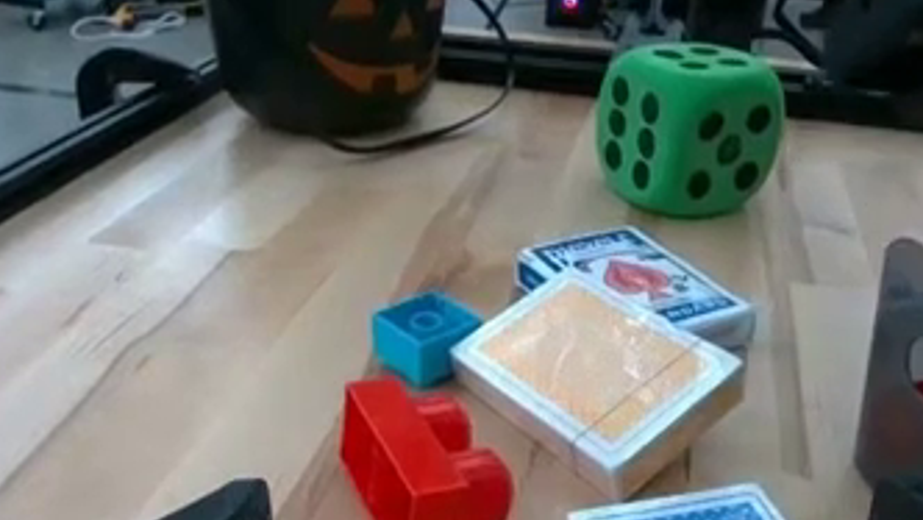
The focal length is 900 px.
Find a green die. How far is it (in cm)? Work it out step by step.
Position in the image: (690, 115)
Opposite edges: (599, 129), (782, 129)
Apparent size = 782 - 599 = 183 px
Real size ≈ 10.5 cm
Depth = focal length · real size / apparent size = 900 · 10.5 / 183 = 51.6 cm
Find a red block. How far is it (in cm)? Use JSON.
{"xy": [429, 482], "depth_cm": 27.3}
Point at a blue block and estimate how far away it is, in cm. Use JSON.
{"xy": [423, 323], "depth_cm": 37.4}
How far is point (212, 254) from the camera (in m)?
0.46
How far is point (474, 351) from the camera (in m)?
0.35
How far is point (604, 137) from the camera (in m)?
0.54
